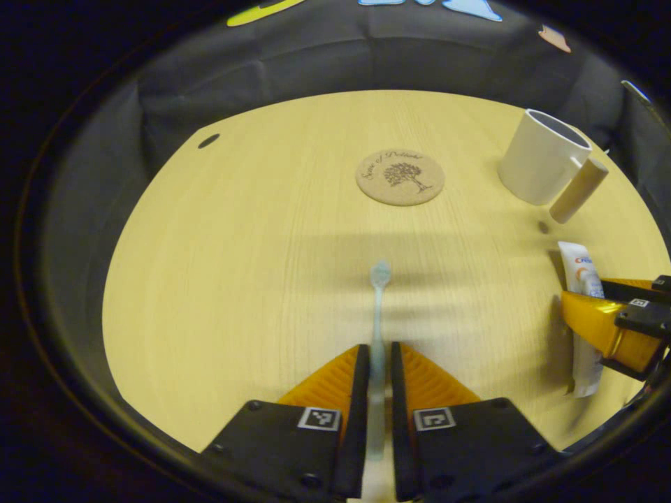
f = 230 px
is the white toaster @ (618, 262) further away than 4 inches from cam Not in the image
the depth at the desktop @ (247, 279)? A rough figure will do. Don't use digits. Eight inches
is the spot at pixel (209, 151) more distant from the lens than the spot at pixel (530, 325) Yes
